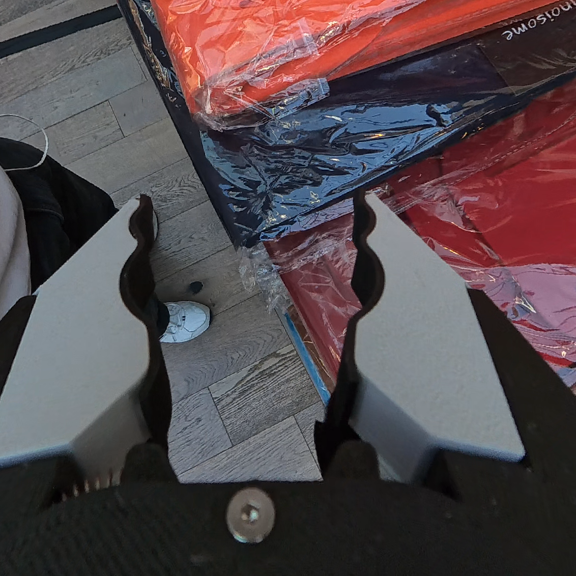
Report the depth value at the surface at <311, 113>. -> Around 24.0 centimetres.
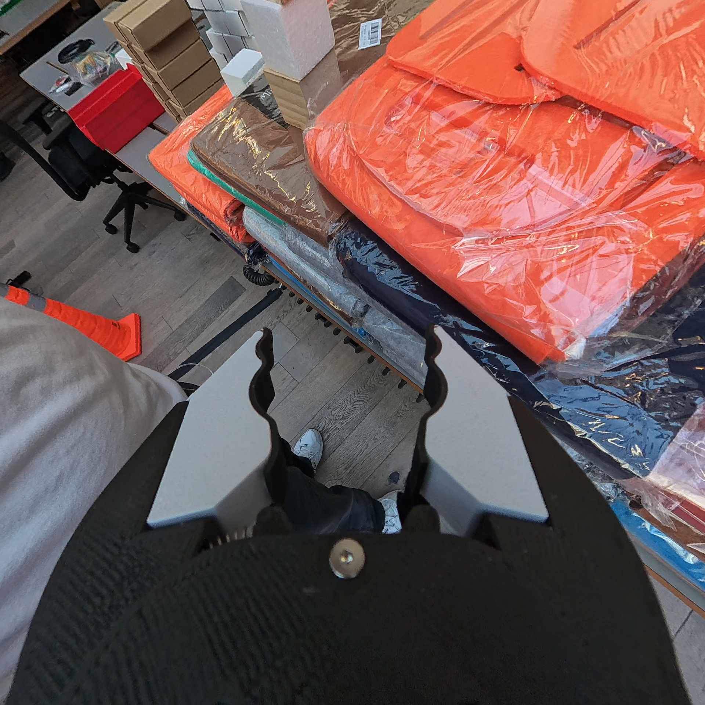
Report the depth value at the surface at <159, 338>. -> Around 167.4 centimetres.
